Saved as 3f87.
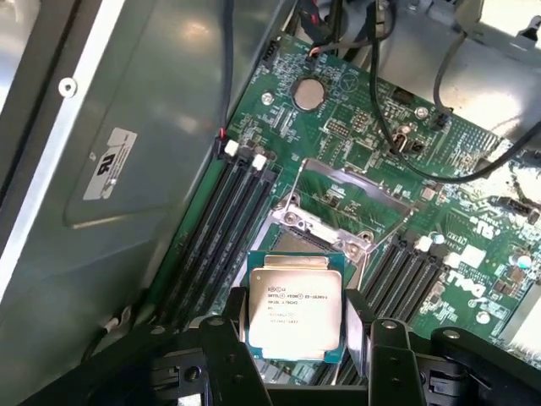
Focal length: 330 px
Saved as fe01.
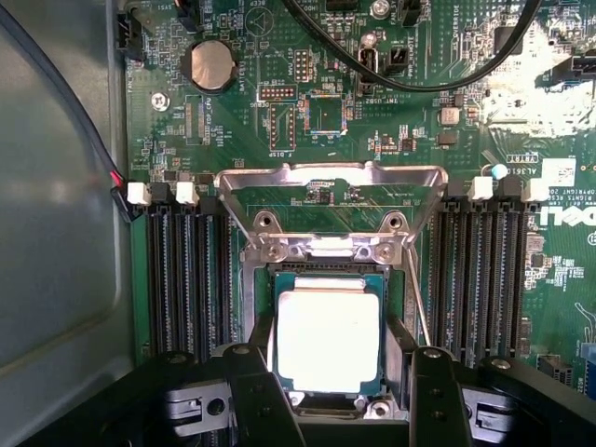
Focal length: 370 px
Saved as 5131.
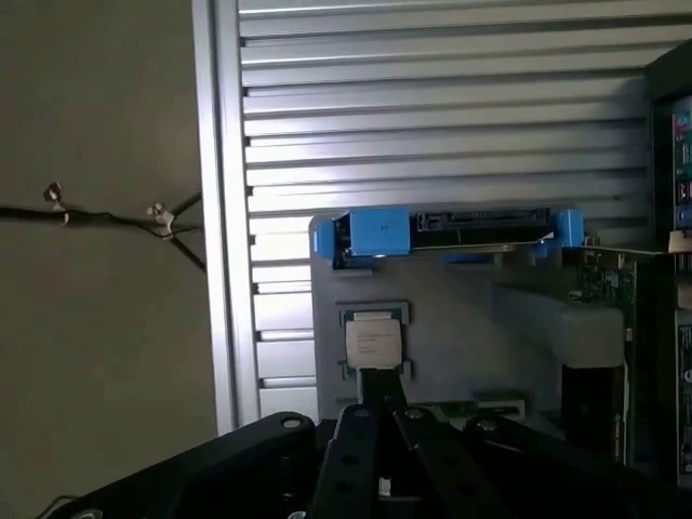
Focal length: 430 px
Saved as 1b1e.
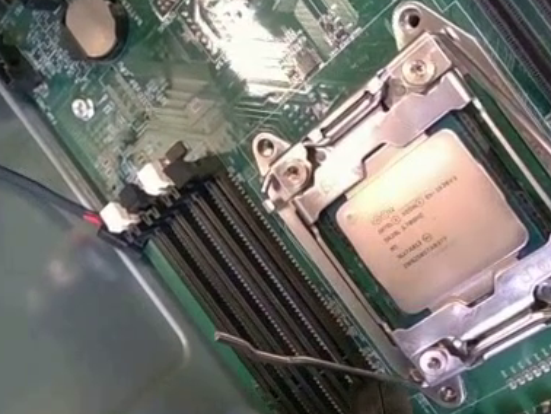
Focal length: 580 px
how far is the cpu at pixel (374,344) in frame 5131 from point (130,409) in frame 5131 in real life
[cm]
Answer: 109.5 centimeters
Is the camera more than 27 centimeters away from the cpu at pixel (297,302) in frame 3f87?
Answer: No
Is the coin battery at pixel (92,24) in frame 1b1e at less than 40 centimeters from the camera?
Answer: Yes
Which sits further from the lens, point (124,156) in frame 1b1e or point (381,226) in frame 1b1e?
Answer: Point (124,156) in frame 1b1e
